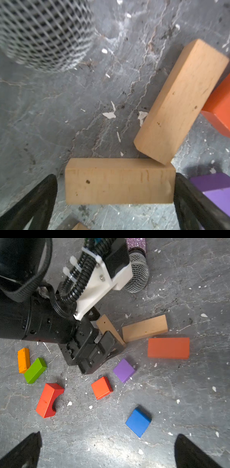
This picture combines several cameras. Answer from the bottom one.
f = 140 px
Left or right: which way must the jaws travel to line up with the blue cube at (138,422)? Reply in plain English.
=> Confirmed: right.
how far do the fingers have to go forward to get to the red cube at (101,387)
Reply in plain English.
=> About 5.6 in.
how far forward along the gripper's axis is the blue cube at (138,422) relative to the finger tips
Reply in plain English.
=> Still 3.6 in.
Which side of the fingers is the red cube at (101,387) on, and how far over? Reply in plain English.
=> It's 0.3 in to the left.
